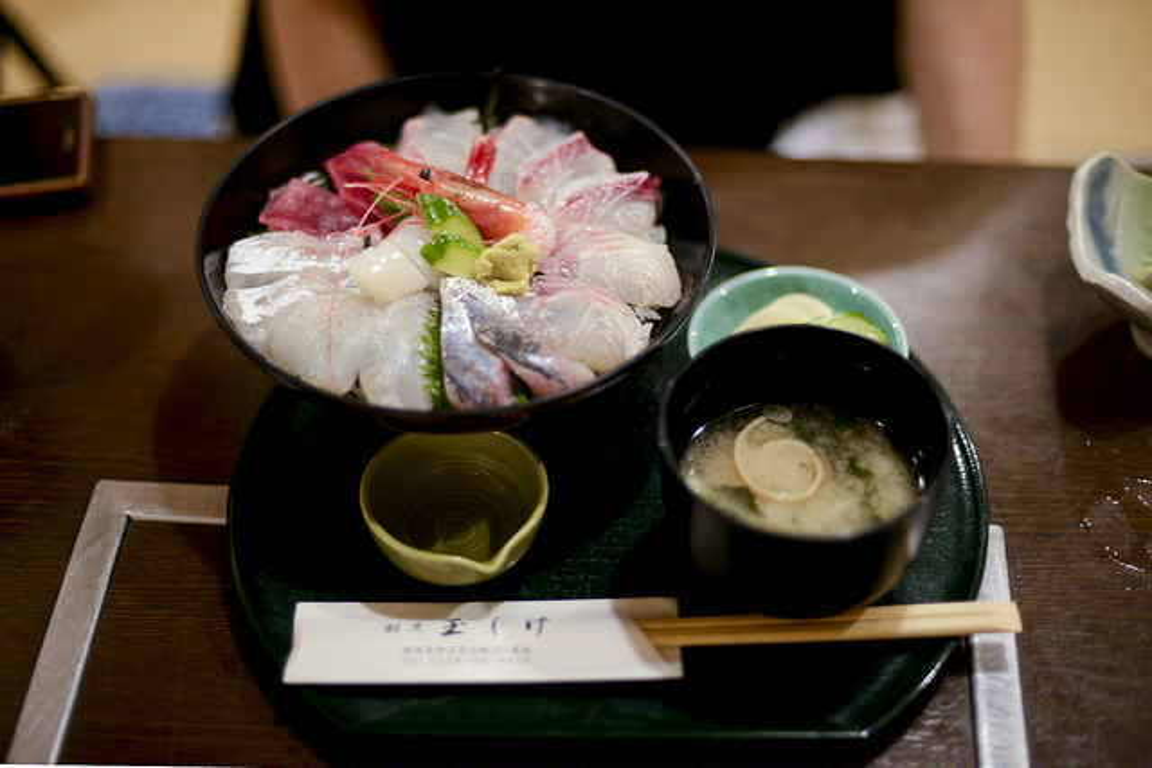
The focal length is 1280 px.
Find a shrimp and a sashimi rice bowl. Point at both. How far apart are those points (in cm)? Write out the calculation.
Shrimp: at (416, 177), depth: about 45.8 cm
Sashimi rice bowl: at (456, 247), depth: about 42.9 cm
Difference in the image plane: about 3.3 cm
Depth difference = 45.8 - 42.9 = 2.9 cm
Straight-line distance = sqrt(difference in the image plane^2 + depth difference^2) = sqrt(3.3^2 + 2.9^2) = 4.4 cm
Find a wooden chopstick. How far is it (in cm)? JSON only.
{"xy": [837, 626], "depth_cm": 39.9}
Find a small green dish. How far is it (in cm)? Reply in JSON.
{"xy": [780, 285], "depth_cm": 49.5}
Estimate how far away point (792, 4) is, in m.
0.654
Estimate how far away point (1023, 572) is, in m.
0.433
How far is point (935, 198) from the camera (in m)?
0.557
